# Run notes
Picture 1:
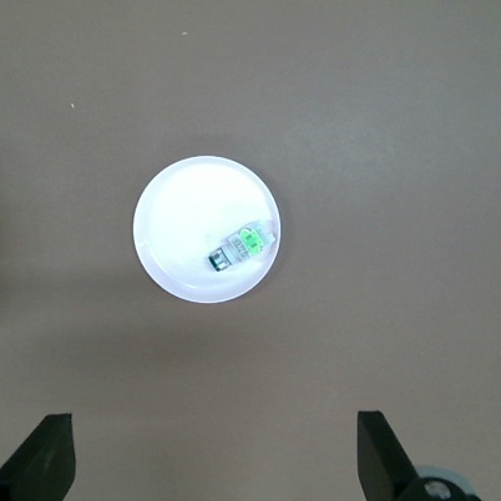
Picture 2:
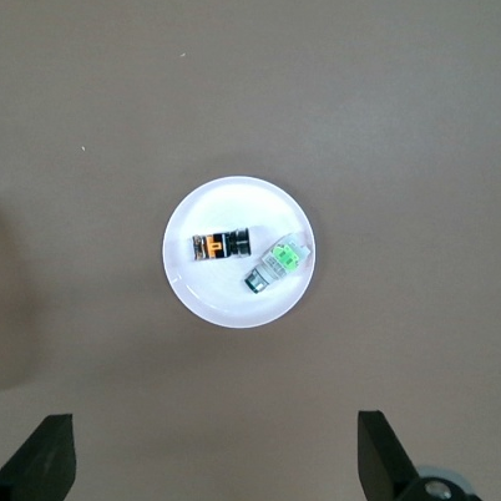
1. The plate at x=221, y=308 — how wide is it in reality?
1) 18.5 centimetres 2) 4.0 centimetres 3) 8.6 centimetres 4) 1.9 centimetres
1
